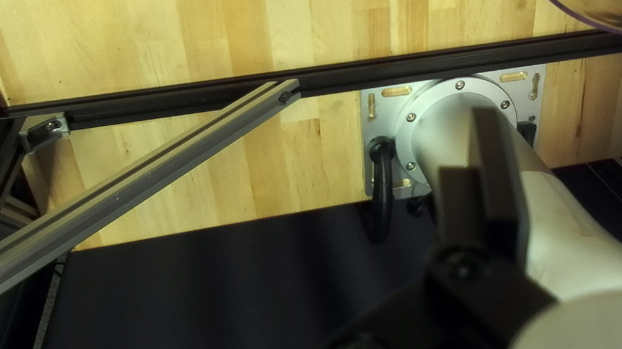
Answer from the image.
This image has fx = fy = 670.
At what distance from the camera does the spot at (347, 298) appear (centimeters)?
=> Roughly 88.1 centimeters.
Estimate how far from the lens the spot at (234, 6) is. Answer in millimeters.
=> Roughly 565 millimeters from the viewpoint.
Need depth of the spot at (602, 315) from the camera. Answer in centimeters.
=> The depth is 7.2 centimeters.
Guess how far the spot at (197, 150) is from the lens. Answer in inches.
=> Roughly 20.4 inches.
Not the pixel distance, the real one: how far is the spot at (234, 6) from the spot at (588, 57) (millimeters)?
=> Around 342 millimeters, point to point.
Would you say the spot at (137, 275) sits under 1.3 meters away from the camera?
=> yes
